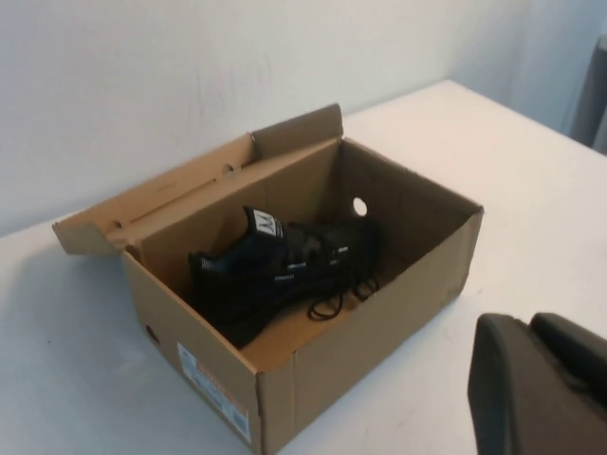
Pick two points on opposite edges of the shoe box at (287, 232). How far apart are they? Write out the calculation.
Real size: about 34.0 cm
Endpoints: (157, 346), (381, 151)
Size in the image = sqrt((381 - 157)^2 + (346 - 151)^2) = 297 px
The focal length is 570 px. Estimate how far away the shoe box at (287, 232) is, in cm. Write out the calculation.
Distance = focal length * real size / size in the image = 570 * 34.0 / 297 = 65.3 cm
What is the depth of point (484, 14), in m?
1.070
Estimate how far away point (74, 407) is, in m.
0.572
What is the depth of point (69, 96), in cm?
71.1
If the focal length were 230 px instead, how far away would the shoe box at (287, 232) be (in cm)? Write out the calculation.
Distance = focal length * real size / size in the image = 230 * 34.0 / 297 = 26.3 cm
